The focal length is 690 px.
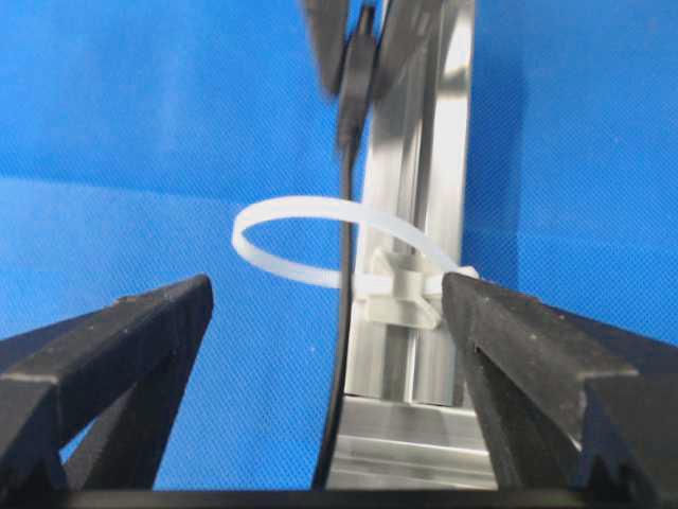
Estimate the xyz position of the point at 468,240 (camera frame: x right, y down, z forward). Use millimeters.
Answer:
(45, -8, 230)

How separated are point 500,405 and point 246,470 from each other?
0.103 metres

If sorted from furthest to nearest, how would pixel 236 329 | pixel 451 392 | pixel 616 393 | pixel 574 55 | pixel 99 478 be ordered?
pixel 574 55
pixel 236 329
pixel 451 392
pixel 99 478
pixel 616 393

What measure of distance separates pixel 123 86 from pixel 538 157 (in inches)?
5.95

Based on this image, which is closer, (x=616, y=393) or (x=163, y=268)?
(x=616, y=393)

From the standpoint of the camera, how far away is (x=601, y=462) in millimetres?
79

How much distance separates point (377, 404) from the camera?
0.183 meters

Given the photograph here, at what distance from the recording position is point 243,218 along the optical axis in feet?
0.504

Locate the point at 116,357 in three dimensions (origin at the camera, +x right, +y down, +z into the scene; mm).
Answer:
(-32, 14, 100)

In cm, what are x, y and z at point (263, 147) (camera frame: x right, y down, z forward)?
(-2.5, -4.1, 24.2)

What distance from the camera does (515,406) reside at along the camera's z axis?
127mm

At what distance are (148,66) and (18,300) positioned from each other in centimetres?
9.6

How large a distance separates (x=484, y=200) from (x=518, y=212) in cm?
1.2

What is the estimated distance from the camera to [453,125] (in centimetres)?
21.1

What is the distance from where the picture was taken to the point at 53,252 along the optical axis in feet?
0.754

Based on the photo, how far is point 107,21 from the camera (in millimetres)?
260

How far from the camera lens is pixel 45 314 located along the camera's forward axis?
8.77 inches

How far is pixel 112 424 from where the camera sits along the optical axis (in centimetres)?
11.5

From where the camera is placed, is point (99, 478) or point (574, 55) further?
point (574, 55)

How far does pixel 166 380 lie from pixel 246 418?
0.084 metres

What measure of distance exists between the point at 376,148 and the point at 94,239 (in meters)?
0.099

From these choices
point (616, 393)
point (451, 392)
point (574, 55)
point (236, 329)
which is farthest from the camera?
point (574, 55)

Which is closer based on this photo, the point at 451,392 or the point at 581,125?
the point at 451,392
